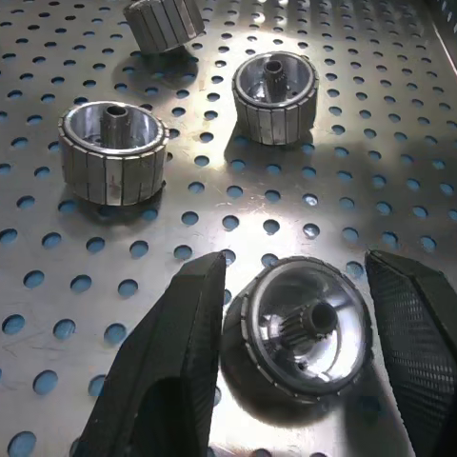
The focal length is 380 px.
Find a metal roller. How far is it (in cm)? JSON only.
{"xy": [113, 142], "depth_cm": 13.1}
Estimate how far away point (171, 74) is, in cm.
19.1
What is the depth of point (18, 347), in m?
0.11
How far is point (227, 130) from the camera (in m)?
0.17
